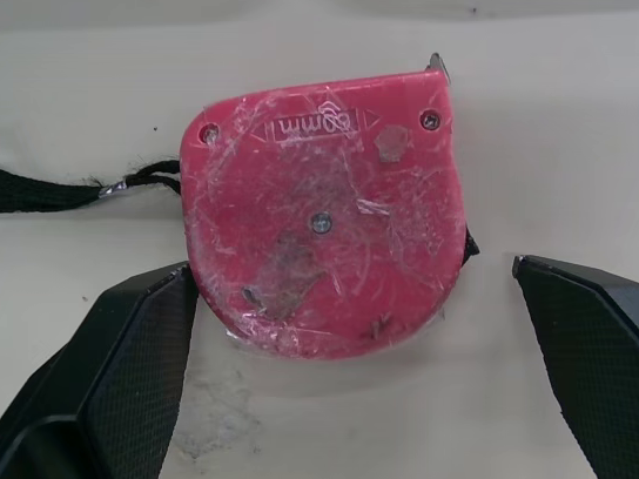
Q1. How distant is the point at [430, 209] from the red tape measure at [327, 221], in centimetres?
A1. approx. 2.0 centimetres

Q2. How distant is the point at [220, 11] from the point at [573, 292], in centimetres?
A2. approx. 10.1 centimetres

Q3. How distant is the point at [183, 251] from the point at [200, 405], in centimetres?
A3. approx. 3.5 centimetres

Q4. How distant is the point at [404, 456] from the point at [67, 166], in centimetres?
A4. approx. 10.3 centimetres

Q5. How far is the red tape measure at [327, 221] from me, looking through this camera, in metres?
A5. approx. 0.088 metres

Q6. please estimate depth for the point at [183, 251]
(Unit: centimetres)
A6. approx. 10.9 centimetres

